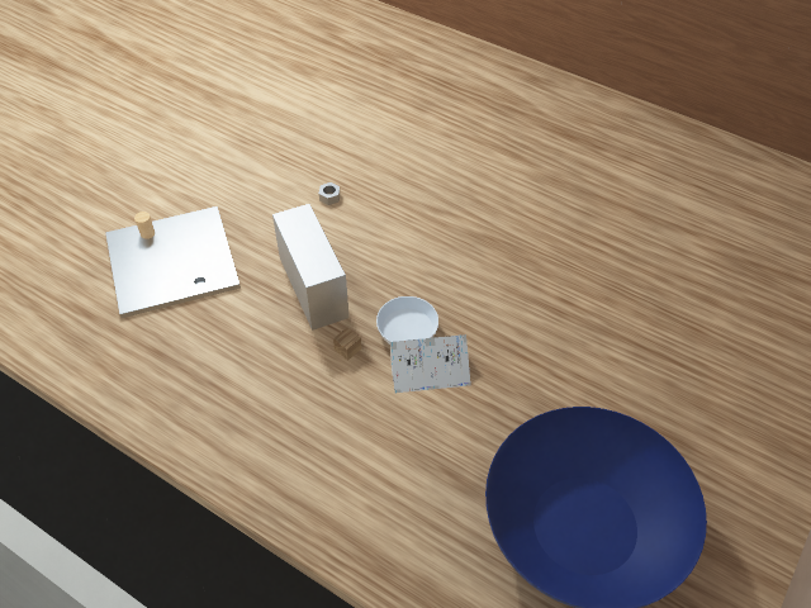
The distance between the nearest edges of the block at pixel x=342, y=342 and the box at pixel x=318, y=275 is 3.3 centimeters.
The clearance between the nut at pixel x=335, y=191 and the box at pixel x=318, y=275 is 9.3 centimeters.
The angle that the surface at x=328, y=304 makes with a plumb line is 0°.
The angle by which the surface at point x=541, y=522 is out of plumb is 90°.
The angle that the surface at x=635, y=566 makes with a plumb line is 60°.
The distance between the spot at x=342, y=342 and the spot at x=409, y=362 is 9.9 centimeters.
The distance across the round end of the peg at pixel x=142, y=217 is 2.3 centimeters.
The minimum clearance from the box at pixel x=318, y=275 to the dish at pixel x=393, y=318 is 4.3 centimeters.
